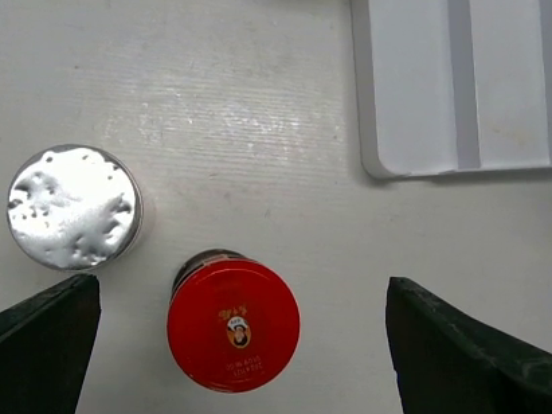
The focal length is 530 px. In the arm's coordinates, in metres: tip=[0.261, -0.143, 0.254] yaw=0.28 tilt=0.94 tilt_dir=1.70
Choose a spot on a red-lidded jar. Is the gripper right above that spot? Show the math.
Red-lidded jar: at (234, 311)
Spot straight below the gripper: (205, 271)
Error right in the image ≈ 0.014 m
Error up in the image ≈ -0.020 m
Image right, in the arm's axes = (cos(yaw), sin(yaw)) = (cos(0.28), sin(0.28)) = (0.961, 0.276)
Image up, in the arm's axes = (-sin(yaw), cos(yaw)) = (-0.276, 0.961)
Move = error right × image right + error up × image up = 0.014 × (0.961, 0.276) + (-0.020) × (-0.276, 0.961) = (0.019, -0.015) m
Goal = tip + move = (0.261, -0.143) + (0.019, -0.015) = (0.280, -0.158) m
Distance to move = √(0.019² + (-0.015)²) = 0.024 m
Lined up (within 0.02 m)? 0.024 ≥ 0.02, so no
